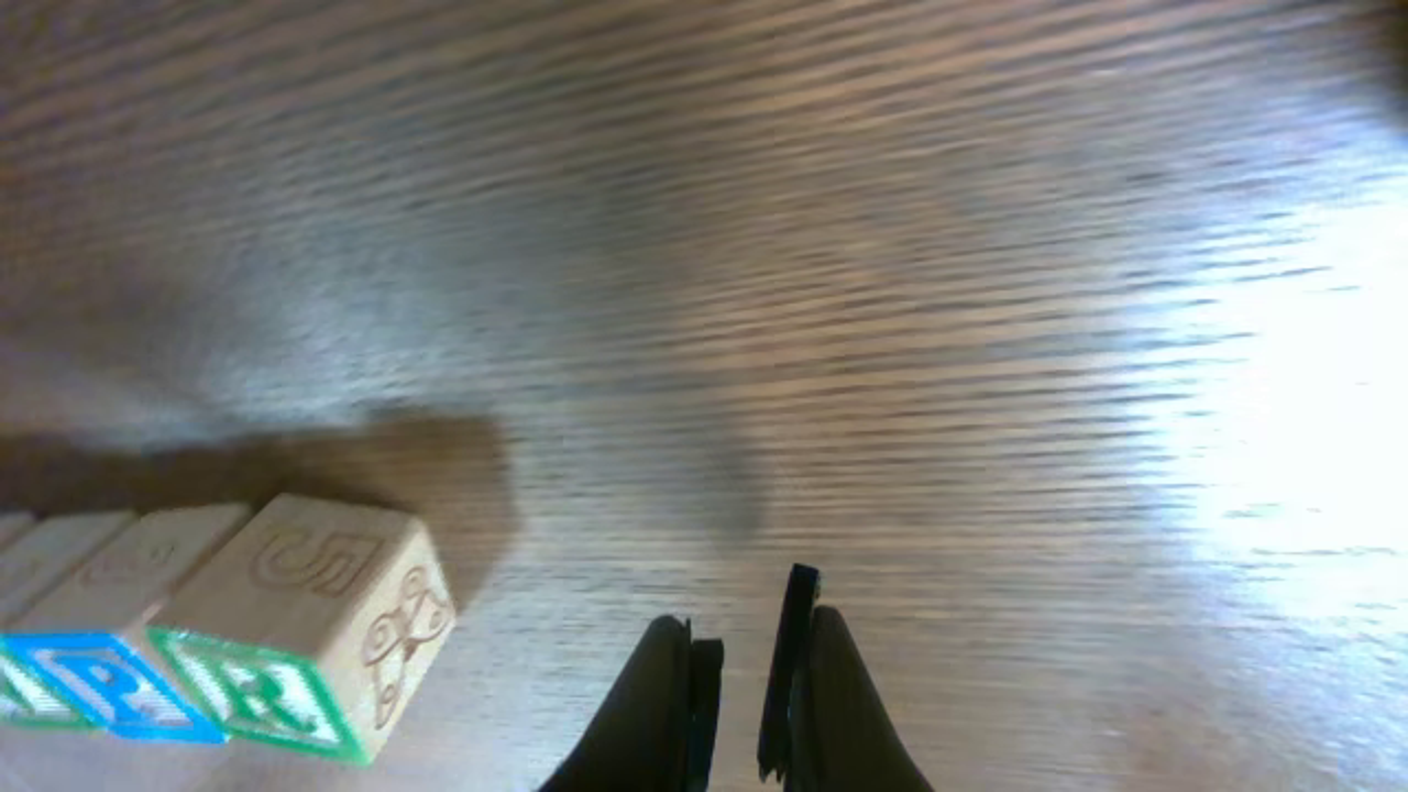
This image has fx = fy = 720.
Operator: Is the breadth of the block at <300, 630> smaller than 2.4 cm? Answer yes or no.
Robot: No
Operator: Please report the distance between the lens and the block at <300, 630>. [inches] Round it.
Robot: 4
